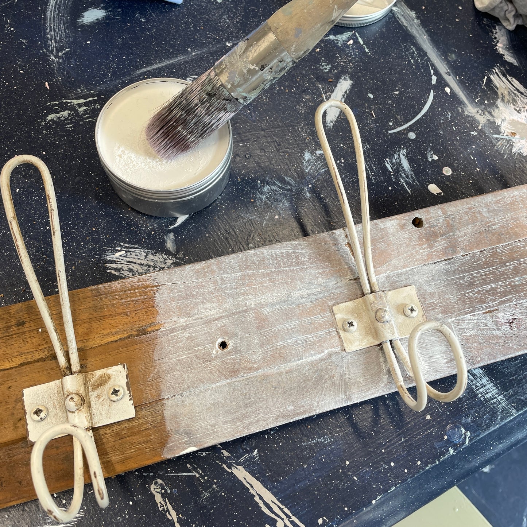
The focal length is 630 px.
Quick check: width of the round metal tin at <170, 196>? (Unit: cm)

About 8.2 cm.

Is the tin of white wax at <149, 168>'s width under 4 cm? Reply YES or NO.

NO

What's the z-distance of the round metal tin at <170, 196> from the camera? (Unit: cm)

Somewhere near 37.3 cm.

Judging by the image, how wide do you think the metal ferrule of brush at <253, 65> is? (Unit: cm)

roughly 2.6 cm

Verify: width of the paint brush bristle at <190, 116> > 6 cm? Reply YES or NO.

NO

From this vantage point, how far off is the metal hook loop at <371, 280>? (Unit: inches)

13.8 in or so.

